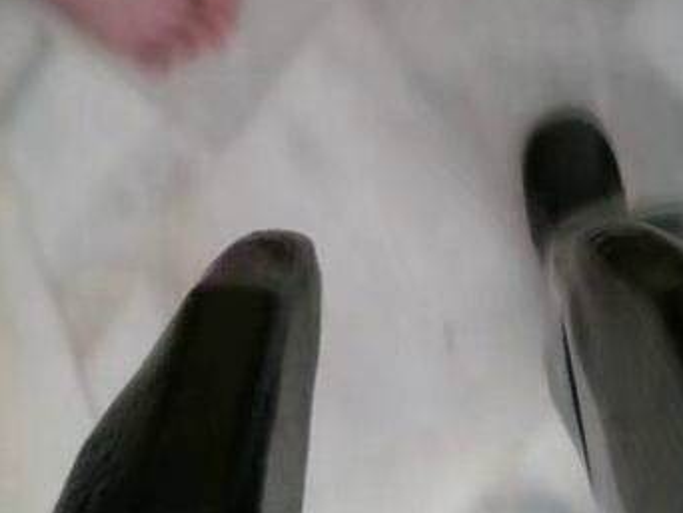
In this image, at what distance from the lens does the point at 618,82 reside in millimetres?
591

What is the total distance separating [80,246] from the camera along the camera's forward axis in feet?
2.41

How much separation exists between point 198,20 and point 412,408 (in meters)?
0.36

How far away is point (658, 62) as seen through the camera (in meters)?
0.58

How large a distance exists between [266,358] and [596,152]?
0.55 metres

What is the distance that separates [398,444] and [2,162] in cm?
44.6

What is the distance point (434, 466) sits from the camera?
2.134ft

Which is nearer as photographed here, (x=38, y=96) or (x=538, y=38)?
(x=538, y=38)

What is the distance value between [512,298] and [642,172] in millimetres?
136

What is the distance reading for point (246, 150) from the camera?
26.56 inches

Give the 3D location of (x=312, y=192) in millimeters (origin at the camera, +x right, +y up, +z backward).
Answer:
(-22, 53, -659)

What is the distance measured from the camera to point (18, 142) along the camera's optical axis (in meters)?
0.76

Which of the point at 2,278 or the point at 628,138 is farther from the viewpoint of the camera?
the point at 2,278

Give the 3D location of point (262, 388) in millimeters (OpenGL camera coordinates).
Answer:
(-6, -11, -68)

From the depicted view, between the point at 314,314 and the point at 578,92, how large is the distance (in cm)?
55.3

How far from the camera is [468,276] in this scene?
63.2cm

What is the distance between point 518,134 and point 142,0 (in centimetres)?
32.7

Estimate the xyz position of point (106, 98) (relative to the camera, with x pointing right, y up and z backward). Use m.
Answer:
(-0.206, 0.141, -0.722)

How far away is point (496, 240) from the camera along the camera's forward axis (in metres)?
0.62

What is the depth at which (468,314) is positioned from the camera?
2.078 feet
